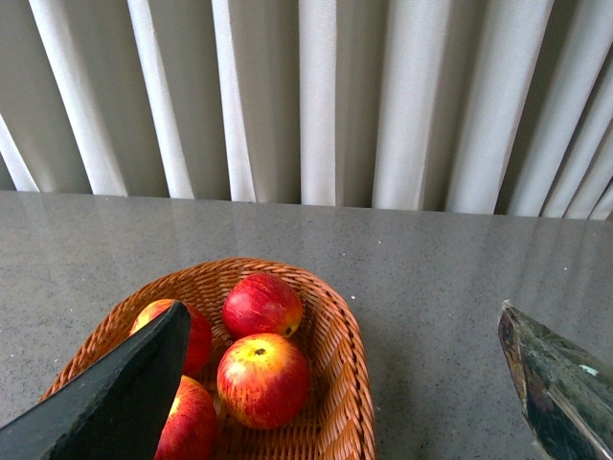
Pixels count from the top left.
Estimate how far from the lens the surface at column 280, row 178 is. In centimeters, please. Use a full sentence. Measured from the camera, the surface at column 280, row 178 is 69.5 cm away.
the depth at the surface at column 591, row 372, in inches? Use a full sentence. From the viewpoint of this photo, the surface at column 591, row 372 is 2.8 in away.
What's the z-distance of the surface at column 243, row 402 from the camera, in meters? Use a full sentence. The depth of the surface at column 243, row 402 is 0.274 m.
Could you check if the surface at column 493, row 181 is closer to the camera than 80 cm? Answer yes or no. yes
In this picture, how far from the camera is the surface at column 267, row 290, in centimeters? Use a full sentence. Relative to the camera, the surface at column 267, row 290 sits at a depth of 34.7 cm.
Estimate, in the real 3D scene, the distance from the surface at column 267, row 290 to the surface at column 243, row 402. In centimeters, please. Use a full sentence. Going straight from the surface at column 267, row 290 to the surface at column 243, row 402 covers 10.1 cm.
